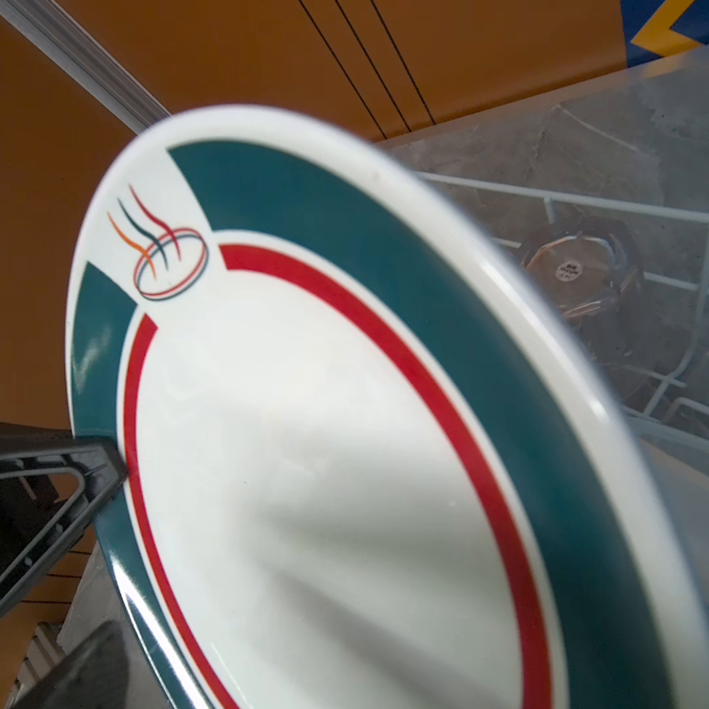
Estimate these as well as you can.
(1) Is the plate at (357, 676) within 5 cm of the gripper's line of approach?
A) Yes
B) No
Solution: A) Yes
